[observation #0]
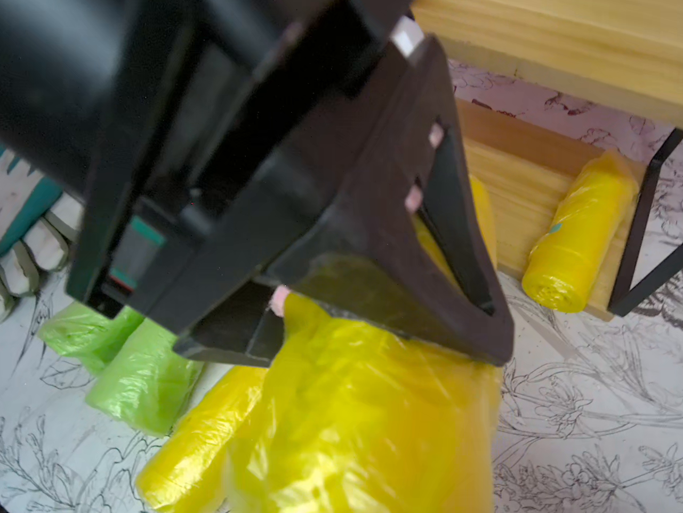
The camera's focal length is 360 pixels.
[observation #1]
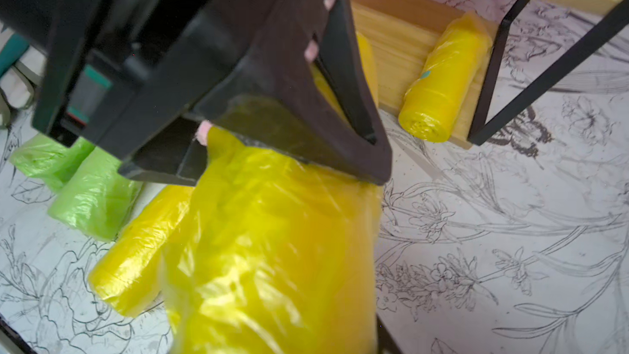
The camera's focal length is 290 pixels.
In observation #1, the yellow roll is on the right.
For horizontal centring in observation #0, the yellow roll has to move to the left.
